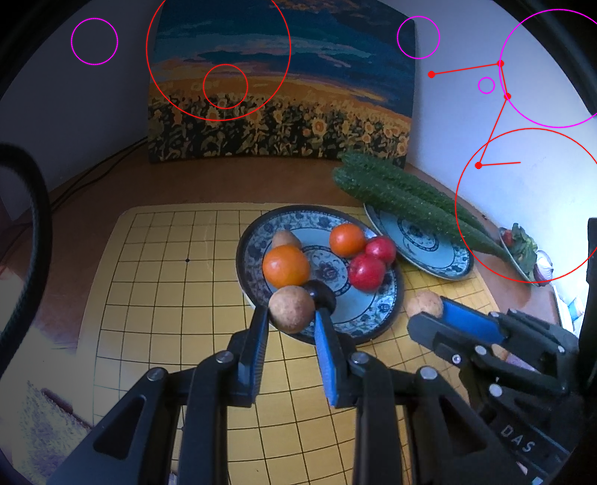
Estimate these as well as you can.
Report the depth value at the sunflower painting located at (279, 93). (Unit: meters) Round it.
0.29 metres, roughly.
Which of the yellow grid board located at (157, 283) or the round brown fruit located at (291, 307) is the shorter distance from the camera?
It's the round brown fruit.
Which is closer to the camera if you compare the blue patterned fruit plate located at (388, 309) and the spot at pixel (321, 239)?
The closer one is the blue patterned fruit plate located at (388, 309).
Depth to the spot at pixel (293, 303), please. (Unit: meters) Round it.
Depth: 0.11 metres.
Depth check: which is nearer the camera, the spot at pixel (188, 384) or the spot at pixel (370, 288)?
The spot at pixel (188, 384) is in front.
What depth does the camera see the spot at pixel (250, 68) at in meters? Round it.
Its depth is about 0.26 metres.
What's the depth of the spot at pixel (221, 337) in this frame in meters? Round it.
It's roughly 0.15 metres from the lens.
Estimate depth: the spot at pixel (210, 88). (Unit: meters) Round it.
Depth: 0.26 metres.
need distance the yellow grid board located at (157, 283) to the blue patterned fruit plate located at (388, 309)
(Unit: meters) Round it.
It's about 0.19 metres.
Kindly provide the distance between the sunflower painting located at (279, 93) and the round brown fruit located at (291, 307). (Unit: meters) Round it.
They're about 0.33 metres apart.
